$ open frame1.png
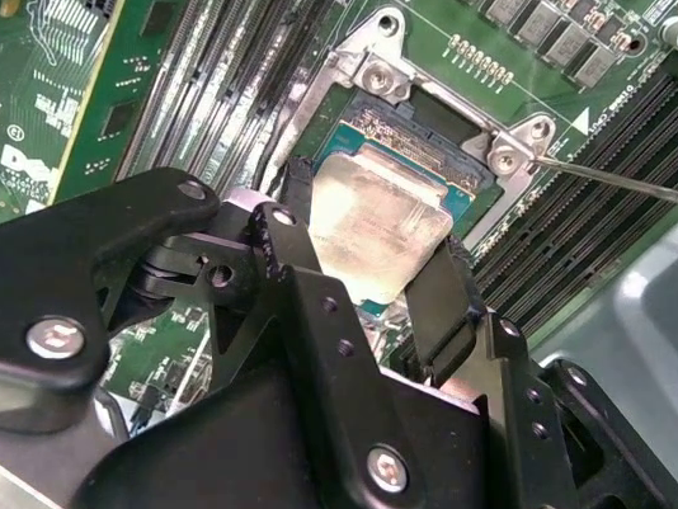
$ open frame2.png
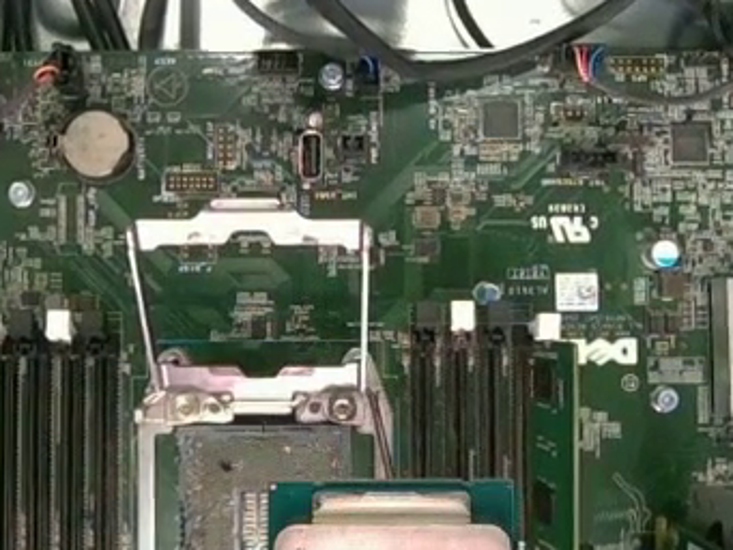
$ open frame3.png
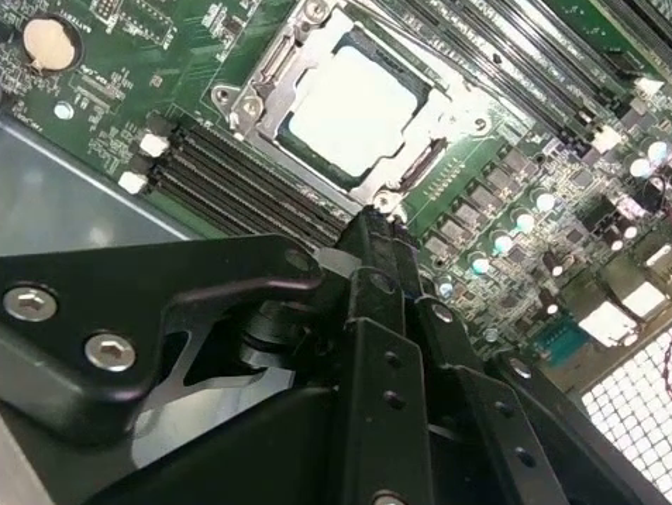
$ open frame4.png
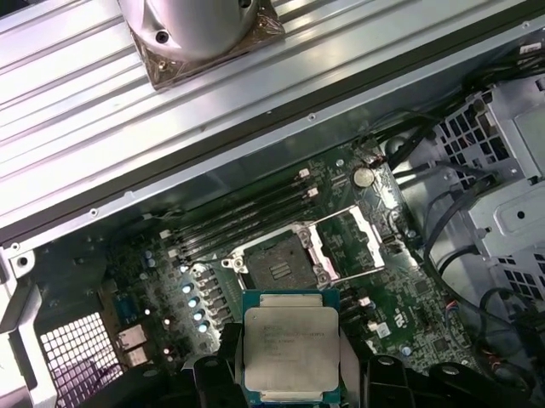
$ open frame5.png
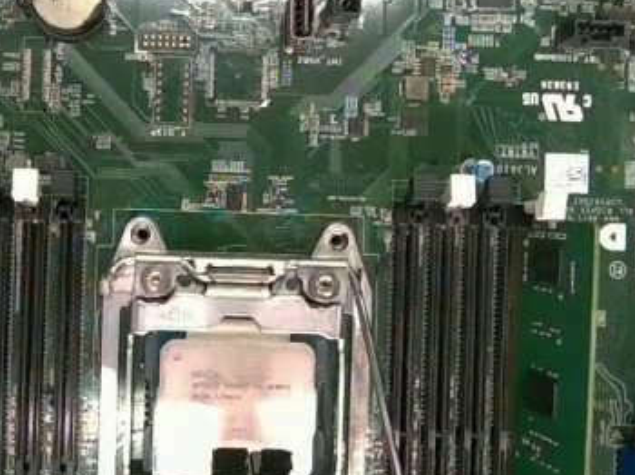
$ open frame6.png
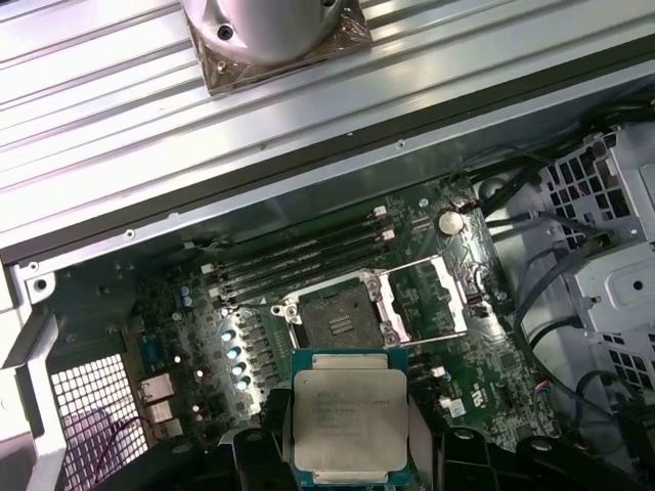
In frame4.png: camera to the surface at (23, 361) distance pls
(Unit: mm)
205
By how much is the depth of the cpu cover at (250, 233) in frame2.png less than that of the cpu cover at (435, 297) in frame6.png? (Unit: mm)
80
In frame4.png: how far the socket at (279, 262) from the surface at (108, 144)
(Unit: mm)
229
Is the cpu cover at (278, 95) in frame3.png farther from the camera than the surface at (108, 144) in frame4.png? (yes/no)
No
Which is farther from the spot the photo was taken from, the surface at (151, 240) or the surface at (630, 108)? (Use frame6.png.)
surface at (630, 108)
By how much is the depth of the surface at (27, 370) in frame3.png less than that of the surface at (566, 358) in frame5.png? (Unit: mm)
128
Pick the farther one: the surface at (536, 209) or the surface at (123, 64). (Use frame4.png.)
surface at (123, 64)
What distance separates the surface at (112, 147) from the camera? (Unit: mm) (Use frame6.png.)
374
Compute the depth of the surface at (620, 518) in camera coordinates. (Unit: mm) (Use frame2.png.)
258
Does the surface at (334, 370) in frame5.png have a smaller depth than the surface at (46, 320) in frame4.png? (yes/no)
Yes
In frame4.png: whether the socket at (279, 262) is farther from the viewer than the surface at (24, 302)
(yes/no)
Yes
